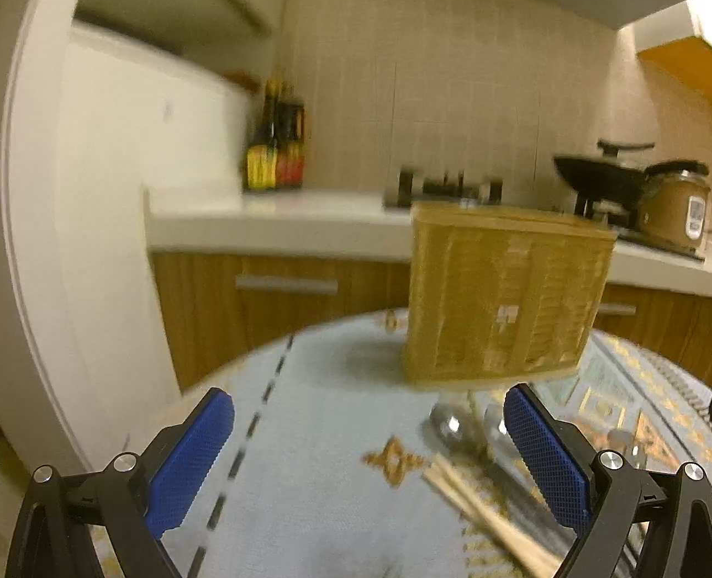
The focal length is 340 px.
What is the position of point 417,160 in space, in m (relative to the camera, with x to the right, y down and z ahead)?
(0.173, -0.368, 0.916)

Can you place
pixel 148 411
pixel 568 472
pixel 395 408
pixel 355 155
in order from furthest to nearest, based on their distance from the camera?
1. pixel 355 155
2. pixel 148 411
3. pixel 395 408
4. pixel 568 472

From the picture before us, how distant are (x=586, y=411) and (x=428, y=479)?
16.2cm

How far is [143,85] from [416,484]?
0.559 m

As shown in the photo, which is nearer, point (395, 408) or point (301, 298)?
point (395, 408)

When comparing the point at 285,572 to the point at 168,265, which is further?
the point at 168,265

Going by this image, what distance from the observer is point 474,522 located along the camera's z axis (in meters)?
0.153

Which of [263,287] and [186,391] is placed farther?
[186,391]

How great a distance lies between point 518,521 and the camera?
148 mm

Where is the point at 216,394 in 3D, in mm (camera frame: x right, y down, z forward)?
(-45, 34, 99)

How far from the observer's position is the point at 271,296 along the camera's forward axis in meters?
0.456

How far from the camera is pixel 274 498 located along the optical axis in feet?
0.564

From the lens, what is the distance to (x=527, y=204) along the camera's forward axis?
92.3cm

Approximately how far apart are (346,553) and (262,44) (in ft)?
3.711

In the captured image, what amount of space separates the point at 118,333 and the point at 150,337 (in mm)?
79

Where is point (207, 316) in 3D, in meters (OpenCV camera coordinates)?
(-0.225, 0.041, 0.480)

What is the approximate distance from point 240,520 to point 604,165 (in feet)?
2.674

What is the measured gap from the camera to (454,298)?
247 millimetres

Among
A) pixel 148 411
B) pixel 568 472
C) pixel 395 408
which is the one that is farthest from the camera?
pixel 148 411

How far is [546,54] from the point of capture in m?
0.750

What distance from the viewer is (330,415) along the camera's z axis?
0.246 metres

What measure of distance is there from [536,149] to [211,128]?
0.885 meters

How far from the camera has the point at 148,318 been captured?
0.449m
